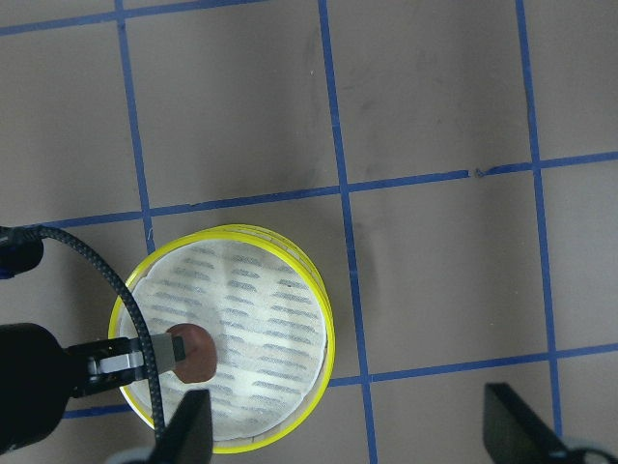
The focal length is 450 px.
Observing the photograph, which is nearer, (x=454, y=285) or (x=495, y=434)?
(x=495, y=434)

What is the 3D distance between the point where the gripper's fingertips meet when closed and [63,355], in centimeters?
21.0

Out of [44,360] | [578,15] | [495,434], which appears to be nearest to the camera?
[495,434]

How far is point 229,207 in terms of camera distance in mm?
547

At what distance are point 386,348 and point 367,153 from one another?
244mm

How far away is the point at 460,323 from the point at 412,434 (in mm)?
154

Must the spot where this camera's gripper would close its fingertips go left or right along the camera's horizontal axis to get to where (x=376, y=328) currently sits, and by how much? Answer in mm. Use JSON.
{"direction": "right", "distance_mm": 66}

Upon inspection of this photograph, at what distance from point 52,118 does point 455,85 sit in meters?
0.489

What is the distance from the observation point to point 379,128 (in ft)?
1.778

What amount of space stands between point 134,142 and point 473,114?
0.413 meters

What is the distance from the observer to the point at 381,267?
1.813 ft

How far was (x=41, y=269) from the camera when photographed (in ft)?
1.805

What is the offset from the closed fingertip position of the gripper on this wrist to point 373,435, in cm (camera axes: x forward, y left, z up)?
(40.6, -6.3, -20.2)

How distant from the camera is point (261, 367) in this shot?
474 millimetres

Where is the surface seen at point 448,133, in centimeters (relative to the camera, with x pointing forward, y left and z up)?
(54.3, -16.3, 11.6)

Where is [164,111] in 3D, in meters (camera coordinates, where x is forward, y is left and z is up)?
(0.539, 0.182, 0.142)

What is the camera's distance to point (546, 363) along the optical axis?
56.1cm

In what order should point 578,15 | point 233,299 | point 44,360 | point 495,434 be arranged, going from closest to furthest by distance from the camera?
1. point 495,434
2. point 44,360
3. point 233,299
4. point 578,15

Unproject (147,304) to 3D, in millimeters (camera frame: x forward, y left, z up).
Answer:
(462, 174, -79)

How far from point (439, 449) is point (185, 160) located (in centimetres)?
48.2

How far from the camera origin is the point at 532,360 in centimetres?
56.1

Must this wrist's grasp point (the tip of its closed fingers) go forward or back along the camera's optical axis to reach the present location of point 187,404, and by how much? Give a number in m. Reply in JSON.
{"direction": "back", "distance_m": 0.028}

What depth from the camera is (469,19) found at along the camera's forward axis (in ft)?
1.752

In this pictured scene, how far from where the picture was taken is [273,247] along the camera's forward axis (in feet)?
1.414

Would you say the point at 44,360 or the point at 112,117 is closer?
the point at 44,360

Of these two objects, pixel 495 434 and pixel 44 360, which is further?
pixel 44 360

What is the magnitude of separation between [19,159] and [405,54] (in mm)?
484
